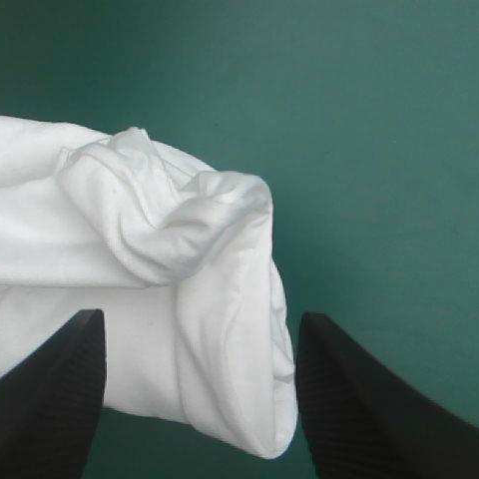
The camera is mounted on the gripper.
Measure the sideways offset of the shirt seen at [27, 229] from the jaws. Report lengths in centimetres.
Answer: 7 left
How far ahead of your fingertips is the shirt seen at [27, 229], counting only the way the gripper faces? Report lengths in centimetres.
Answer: 8
